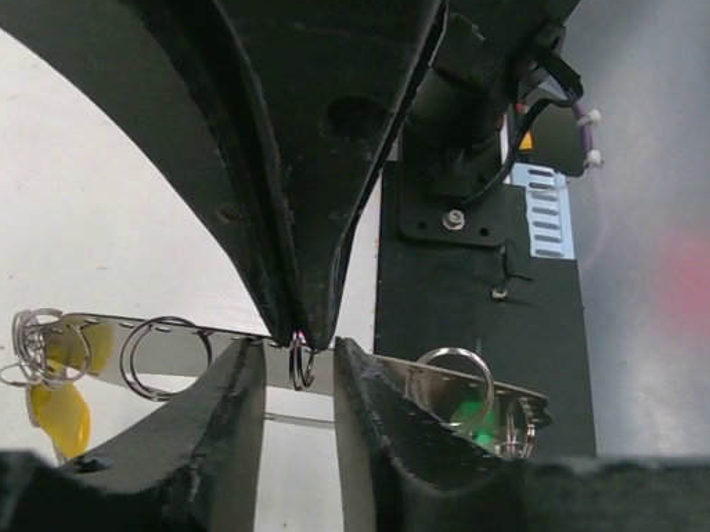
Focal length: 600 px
Q: Verify: the spot at (696, 317) has smaller depth from the camera than the spot at (190, 438). Reply YES or NO.
A: NO
Q: Let me know the depth of the spot at (295, 358).
A: The camera sees the spot at (295, 358) at a depth of 5.7 inches.
Q: Out of the spot at (247, 129) and the spot at (688, 288), which one is the farther away?
A: Of the two, the spot at (247, 129) and the spot at (688, 288), the farther is the spot at (688, 288).
Q: What distance separates the spot at (591, 278) from the camera?
A: Looking through the camera, the spot at (591, 278) is about 15.8 inches away.
Q: Estimate how far from the lens the spot at (176, 359) is.
A: The spot at (176, 359) has a depth from the camera of 6.6 inches.
